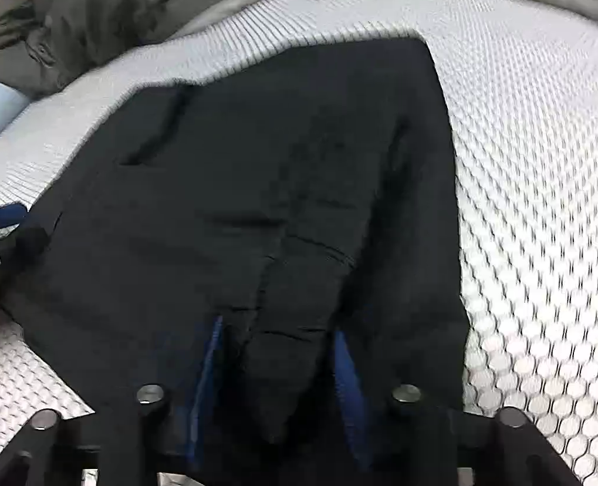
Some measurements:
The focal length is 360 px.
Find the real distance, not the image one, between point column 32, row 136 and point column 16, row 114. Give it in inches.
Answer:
12.0
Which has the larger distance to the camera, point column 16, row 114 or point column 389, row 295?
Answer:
point column 16, row 114
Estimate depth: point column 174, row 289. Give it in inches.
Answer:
6.0
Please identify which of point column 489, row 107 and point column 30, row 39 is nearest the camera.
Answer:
point column 489, row 107
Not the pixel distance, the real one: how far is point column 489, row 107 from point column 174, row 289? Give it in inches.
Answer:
8.9
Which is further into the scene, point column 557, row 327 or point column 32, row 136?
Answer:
point column 32, row 136
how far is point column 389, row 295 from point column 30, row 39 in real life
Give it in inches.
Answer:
36.5
